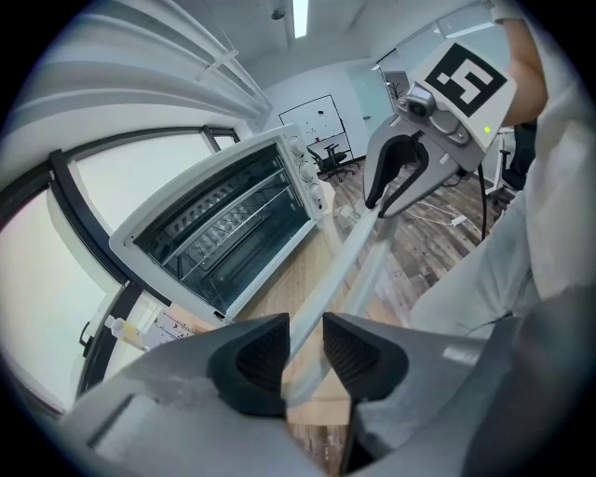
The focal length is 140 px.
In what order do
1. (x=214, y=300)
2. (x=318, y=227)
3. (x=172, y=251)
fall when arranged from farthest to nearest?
(x=318, y=227)
(x=214, y=300)
(x=172, y=251)

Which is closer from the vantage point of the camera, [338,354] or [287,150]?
[338,354]

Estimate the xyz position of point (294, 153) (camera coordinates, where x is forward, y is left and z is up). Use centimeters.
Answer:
(29.1, 1.4, 20.2)

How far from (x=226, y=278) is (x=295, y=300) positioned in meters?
0.247

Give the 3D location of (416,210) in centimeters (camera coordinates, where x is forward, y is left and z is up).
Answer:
(122.9, -122.9, 33.4)

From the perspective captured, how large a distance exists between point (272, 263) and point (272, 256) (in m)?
0.026

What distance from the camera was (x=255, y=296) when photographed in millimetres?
300

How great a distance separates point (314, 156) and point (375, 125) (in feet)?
5.255

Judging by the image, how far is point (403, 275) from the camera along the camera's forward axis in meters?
0.864

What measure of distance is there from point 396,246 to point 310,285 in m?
1.114

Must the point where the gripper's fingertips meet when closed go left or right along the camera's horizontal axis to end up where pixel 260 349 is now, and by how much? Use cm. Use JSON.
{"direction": "left", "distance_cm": 2.9}

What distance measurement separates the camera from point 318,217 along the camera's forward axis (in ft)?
1.305

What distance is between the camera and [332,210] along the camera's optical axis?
17.65 inches

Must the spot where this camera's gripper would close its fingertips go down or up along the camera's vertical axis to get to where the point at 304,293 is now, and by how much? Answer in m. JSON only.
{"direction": "down", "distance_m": 0.045}

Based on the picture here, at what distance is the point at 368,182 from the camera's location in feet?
0.490

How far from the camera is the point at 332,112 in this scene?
2200 millimetres

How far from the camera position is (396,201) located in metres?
0.132

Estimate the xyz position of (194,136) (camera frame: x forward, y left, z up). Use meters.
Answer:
(1.198, 1.262, 1.247)

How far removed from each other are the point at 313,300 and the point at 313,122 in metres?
3.298

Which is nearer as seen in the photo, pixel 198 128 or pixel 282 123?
pixel 198 128

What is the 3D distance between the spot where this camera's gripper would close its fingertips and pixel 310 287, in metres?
0.158

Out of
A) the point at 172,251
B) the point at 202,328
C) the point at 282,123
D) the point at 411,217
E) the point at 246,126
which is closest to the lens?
the point at 172,251

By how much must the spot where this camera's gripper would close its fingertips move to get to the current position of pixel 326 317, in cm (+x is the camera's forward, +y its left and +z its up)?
(-1.4, -1.1, -0.3)

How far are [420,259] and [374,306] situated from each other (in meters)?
1.047

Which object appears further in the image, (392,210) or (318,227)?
(318,227)

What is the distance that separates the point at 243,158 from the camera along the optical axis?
23.4 centimetres

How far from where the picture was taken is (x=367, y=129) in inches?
95.23
